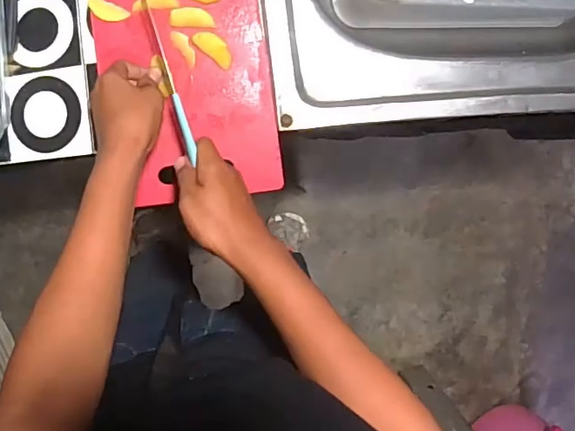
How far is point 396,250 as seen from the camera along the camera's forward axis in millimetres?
1495

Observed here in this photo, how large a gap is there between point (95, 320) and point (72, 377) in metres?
0.049

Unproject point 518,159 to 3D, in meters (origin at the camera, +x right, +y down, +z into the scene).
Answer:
(0.705, -0.156, 1.505)

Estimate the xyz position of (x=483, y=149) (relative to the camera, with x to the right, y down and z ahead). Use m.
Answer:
(0.563, -0.177, 1.447)

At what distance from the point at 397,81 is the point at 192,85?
0.225 metres

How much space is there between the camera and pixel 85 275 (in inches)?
15.03

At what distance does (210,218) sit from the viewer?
461 millimetres

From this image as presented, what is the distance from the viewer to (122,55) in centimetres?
53.7

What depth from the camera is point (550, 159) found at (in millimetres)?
1510

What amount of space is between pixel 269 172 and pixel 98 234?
226 millimetres

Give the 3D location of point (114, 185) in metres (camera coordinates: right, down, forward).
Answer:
(-0.143, -0.025, 0.428)

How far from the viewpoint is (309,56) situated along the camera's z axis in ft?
1.836

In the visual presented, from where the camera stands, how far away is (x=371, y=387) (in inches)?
15.56

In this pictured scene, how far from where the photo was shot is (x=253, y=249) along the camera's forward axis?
45.3 centimetres

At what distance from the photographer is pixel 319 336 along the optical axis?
0.417m
